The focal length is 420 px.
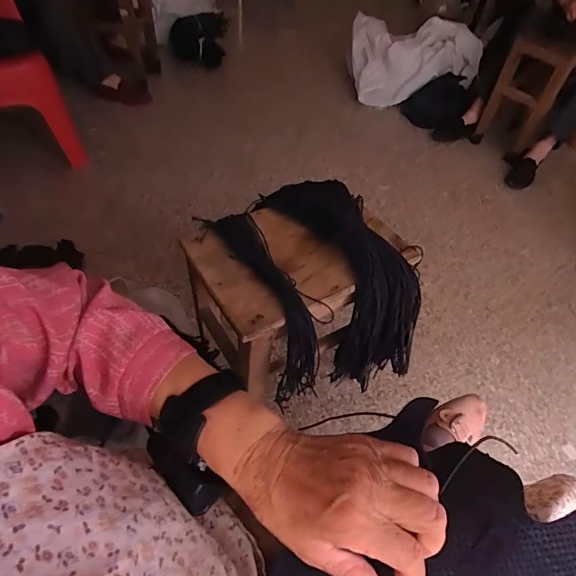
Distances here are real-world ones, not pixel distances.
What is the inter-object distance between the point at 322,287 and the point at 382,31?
156.5 cm

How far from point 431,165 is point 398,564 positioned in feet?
4.904

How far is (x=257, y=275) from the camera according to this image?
0.627m

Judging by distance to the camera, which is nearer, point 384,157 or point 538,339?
point 538,339

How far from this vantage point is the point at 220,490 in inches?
11.97

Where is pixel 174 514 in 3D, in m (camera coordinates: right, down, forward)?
(-0.077, 0.155, 0.278)

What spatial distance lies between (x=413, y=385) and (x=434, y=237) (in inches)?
21.36

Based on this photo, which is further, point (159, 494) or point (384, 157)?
point (384, 157)

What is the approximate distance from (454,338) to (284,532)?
90.3 centimetres

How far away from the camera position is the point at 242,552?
12.13 inches

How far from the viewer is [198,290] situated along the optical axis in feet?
2.307

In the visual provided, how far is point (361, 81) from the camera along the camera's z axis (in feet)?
5.494

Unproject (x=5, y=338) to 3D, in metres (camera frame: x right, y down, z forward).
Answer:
(-0.165, 0.030, 0.244)

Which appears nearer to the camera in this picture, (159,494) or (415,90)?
(159,494)

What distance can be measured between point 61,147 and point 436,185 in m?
1.220

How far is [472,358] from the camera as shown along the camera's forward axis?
101.4 centimetres

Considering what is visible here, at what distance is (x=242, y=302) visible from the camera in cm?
57.7

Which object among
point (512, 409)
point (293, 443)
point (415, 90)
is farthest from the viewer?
point (415, 90)

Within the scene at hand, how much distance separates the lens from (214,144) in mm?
1385

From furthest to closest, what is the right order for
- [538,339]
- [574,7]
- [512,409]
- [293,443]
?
[574,7] > [538,339] > [512,409] > [293,443]

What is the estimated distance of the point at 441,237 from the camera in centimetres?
131.7

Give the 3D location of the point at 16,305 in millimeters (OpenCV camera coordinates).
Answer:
(-176, 12, 270)

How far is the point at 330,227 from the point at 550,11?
1.538 m
